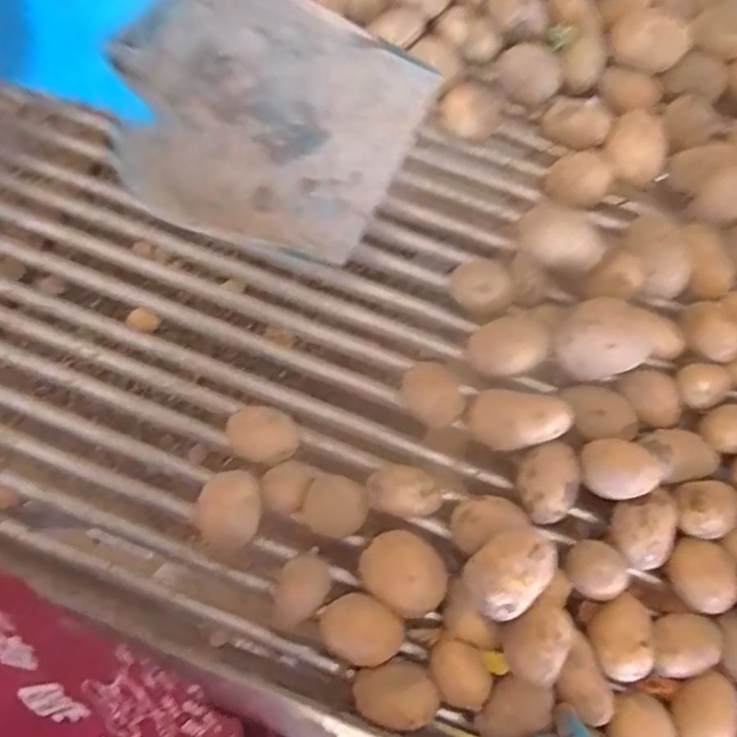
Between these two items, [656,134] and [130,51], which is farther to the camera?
[656,134]

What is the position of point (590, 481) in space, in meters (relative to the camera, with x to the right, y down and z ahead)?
(0.195, 0.100, 0.532)

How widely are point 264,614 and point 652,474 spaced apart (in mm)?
363

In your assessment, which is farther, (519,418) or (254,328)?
(254,328)

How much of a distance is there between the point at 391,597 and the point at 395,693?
7.3 cm

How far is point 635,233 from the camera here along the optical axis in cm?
62.3

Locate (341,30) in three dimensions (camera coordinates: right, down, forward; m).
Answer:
(-0.019, -0.235, 0.422)

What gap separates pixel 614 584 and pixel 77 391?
52.6cm

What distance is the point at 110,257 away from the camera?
2.077ft

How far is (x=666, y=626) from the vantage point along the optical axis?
1.734 ft

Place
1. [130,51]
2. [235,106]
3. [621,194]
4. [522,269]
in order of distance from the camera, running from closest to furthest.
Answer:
1. [130,51]
2. [235,106]
3. [522,269]
4. [621,194]

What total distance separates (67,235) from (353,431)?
14.83 inches

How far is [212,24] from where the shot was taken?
0.399m

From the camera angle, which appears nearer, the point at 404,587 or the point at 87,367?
the point at 404,587

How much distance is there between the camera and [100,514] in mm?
560

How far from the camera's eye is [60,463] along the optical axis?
0.572 metres

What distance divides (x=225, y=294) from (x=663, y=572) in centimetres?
49.9

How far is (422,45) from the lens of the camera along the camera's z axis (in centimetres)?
67.4

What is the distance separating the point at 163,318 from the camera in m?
0.625

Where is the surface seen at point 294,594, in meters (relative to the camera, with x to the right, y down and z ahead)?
(-0.063, 0.192, 0.514)

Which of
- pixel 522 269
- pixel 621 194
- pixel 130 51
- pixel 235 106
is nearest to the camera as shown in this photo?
pixel 130 51

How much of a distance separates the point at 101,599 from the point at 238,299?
306 mm

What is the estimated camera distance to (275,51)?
44.9 cm
